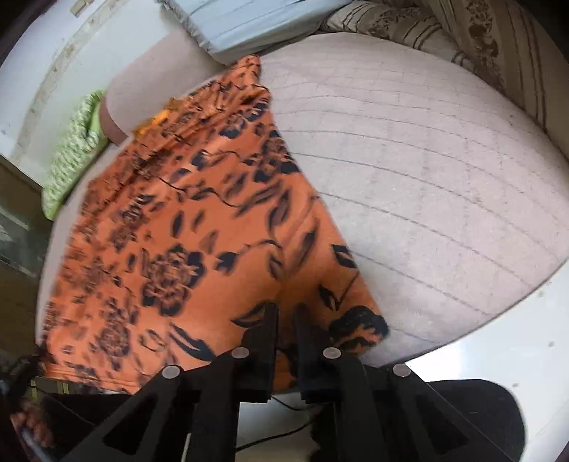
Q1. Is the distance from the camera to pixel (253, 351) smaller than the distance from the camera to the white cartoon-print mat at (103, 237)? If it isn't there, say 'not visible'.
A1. not visible

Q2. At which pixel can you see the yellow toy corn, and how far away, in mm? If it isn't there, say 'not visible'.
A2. not visible

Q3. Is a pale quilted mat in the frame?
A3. yes

